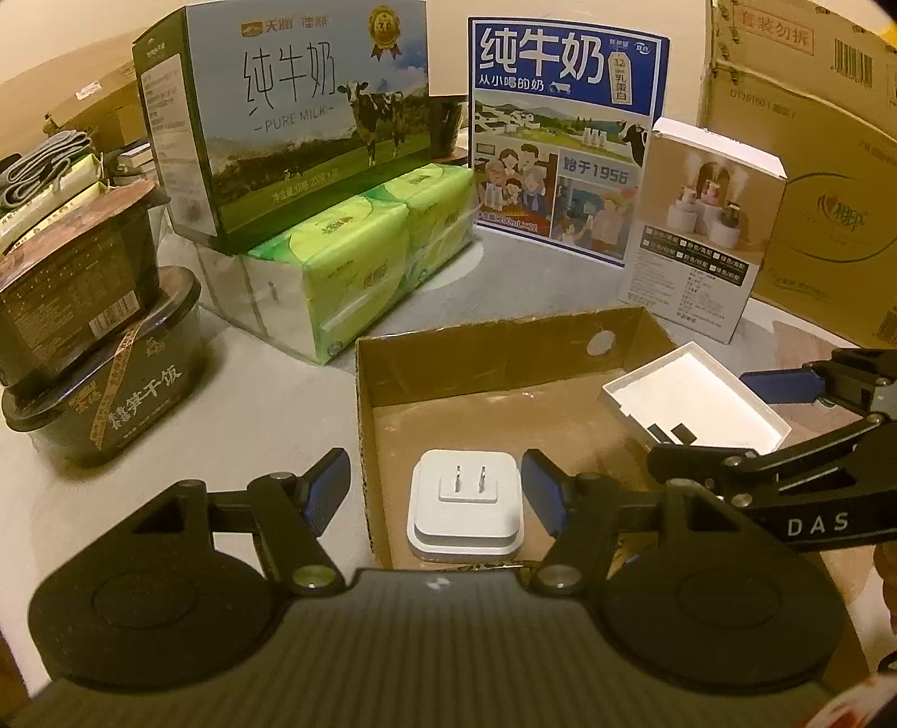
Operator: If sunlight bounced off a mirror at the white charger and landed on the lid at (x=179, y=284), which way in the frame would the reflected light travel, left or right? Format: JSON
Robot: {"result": "left"}
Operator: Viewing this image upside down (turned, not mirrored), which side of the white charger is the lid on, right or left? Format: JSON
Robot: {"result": "right"}
